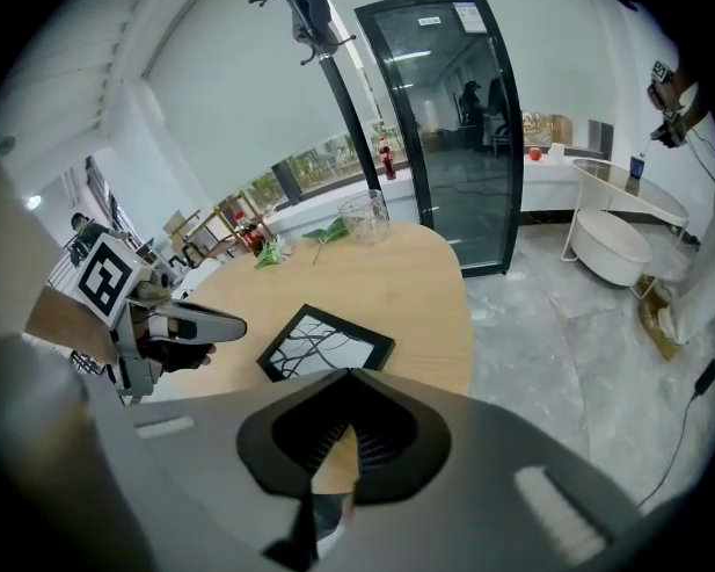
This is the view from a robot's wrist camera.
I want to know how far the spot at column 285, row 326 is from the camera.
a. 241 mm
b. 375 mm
a. 241 mm
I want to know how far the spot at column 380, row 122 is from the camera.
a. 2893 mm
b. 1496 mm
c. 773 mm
c. 773 mm
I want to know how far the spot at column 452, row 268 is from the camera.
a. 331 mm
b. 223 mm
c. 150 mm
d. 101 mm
b. 223 mm
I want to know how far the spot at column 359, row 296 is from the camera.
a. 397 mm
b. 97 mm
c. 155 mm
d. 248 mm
d. 248 mm
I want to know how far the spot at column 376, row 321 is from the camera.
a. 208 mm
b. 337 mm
a. 208 mm
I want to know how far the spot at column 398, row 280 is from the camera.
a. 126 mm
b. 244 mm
b. 244 mm
